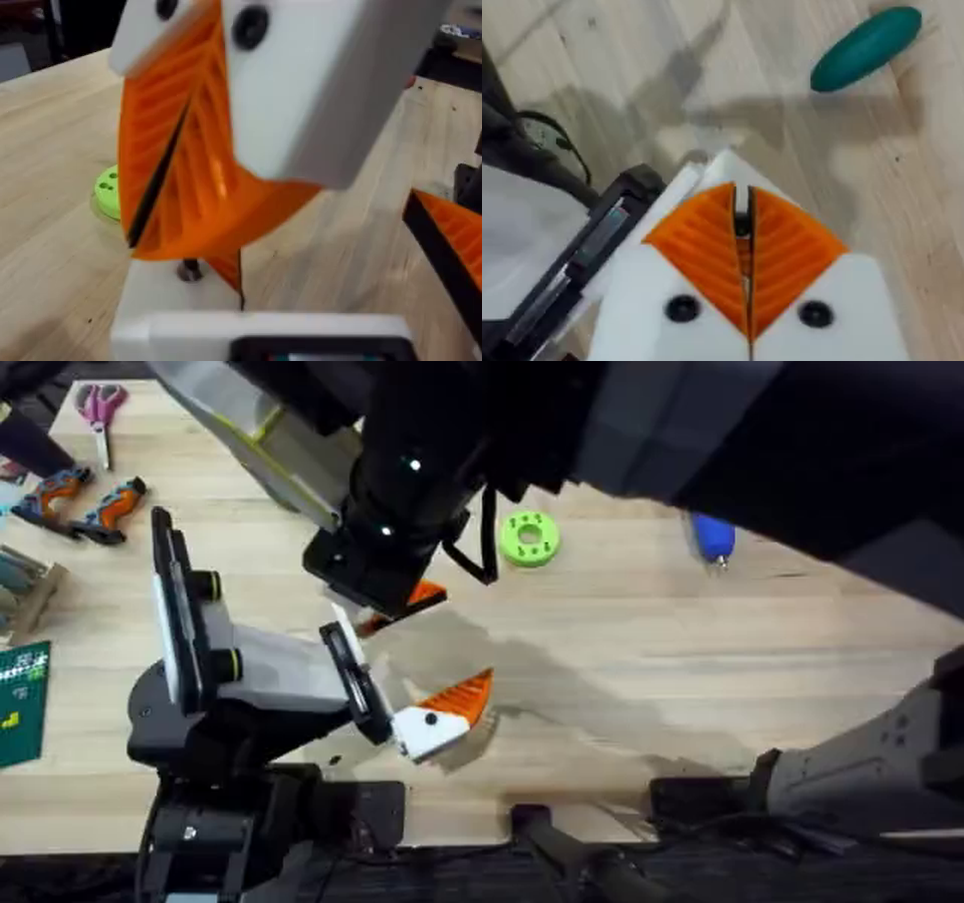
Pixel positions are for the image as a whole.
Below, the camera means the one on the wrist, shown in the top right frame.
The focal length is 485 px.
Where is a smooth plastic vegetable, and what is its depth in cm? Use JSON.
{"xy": [866, 48], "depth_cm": 34.4}
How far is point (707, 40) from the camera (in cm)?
37.9
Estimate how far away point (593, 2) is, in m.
0.380
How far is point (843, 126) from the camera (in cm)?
38.3
